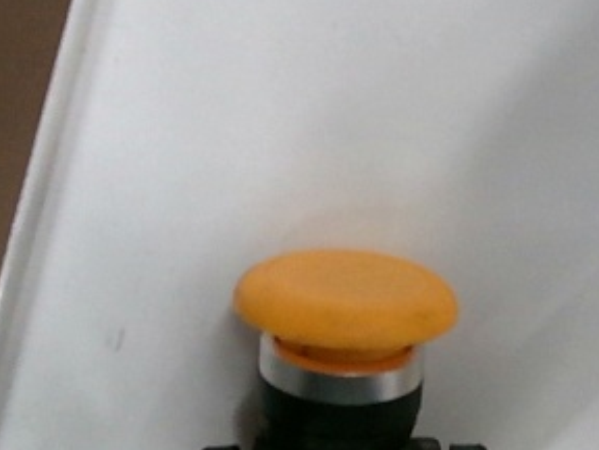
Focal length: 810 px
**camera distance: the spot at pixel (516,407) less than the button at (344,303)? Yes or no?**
no

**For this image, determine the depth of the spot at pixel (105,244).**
approximately 0.16 meters

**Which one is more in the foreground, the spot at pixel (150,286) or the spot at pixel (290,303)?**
the spot at pixel (290,303)

